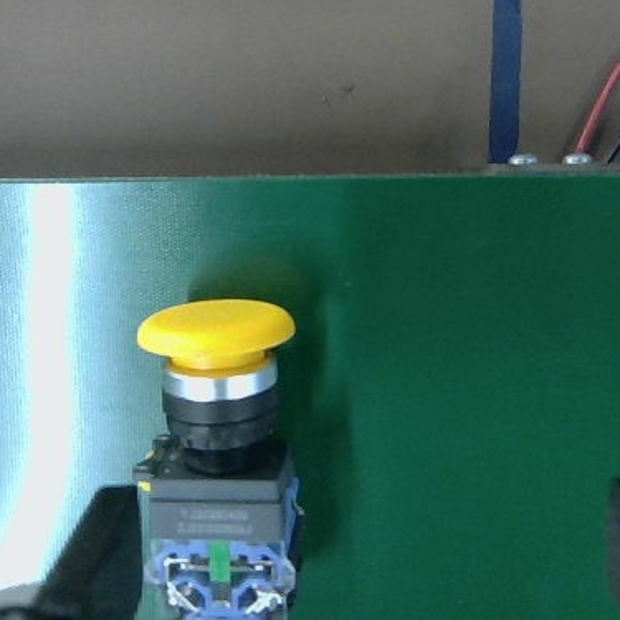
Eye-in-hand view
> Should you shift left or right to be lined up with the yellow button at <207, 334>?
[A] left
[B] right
[A] left
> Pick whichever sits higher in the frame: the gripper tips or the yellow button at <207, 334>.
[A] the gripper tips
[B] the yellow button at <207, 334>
[B] the yellow button at <207, 334>
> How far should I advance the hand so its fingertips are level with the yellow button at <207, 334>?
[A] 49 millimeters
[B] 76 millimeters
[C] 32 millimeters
[C] 32 millimeters
